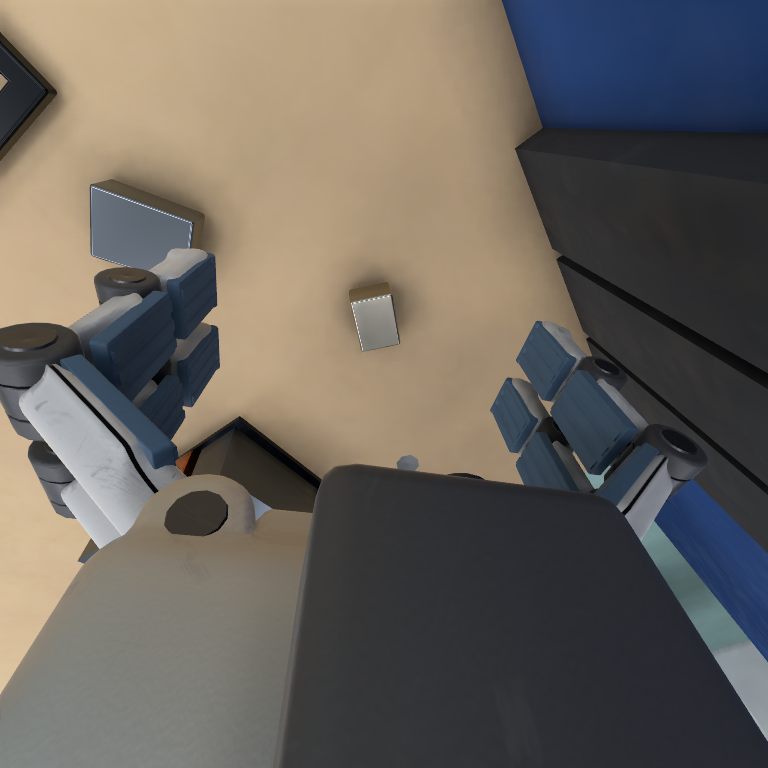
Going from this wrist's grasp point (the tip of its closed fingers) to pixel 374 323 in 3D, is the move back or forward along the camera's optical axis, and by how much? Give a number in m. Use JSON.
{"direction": "forward", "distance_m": 0.129}

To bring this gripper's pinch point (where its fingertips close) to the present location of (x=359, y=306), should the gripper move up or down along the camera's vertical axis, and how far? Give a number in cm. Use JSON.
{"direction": "up", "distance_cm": 4.0}

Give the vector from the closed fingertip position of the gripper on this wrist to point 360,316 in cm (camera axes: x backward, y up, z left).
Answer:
(-12.5, 3.4, 1.3)

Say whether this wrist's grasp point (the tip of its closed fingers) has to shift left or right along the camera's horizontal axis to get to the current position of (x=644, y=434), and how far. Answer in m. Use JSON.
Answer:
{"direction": "right", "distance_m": 0.072}

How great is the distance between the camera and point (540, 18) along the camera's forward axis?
7.15 inches

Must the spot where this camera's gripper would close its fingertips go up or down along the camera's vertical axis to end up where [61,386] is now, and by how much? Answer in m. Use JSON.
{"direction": "down", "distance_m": 0.017}

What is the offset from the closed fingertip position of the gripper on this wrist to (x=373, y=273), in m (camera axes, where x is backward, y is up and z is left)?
(-0.134, 0.069, 0.004)

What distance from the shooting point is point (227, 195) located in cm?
24.2

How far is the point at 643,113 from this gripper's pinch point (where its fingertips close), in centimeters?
15.1

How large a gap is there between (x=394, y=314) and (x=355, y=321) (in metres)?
0.03

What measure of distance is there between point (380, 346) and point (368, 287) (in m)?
0.05

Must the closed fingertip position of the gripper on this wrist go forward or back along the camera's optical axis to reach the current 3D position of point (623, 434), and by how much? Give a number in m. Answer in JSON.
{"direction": "back", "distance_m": 0.052}

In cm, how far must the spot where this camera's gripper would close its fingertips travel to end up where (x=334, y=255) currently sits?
14.9

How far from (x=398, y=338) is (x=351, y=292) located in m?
0.05

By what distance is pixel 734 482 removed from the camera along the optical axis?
0.740 feet

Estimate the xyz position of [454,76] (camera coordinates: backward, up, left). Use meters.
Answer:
(-0.219, 0.184, -0.042)

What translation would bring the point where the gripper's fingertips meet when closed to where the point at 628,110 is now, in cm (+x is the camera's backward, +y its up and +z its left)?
(-1.4, 10.5, -11.3)

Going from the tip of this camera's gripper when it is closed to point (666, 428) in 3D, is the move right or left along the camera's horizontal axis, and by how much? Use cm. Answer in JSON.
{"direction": "right", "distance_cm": 8.0}

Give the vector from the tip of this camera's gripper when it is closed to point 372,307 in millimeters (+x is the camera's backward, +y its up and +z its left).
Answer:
(-122, 40, 4)

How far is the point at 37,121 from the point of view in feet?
0.69
